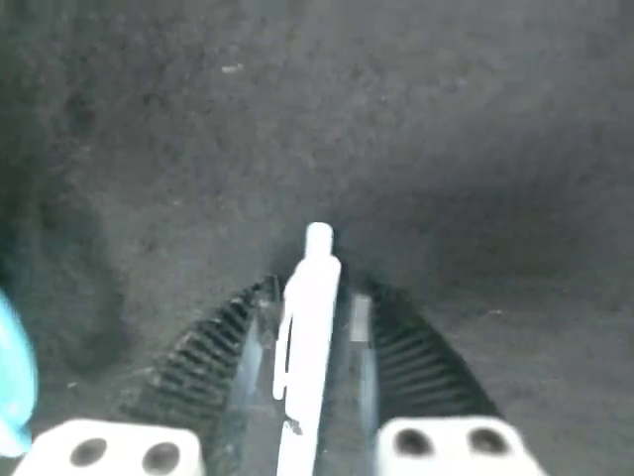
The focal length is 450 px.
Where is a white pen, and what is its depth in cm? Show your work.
Position in the image: (304, 338)
Edge pixels: (275, 345), (329, 353)
Size in pixels = √((329 − 275)² + (353 − 345)²) = 55 px
Physical size ≈ 1.6 cm
Depth = focal length × physical size / size in pixels = 450 × 1.6 / 55 = 13.1 cm
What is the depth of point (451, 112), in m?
0.092
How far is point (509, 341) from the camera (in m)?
0.122
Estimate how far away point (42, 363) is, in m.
0.145
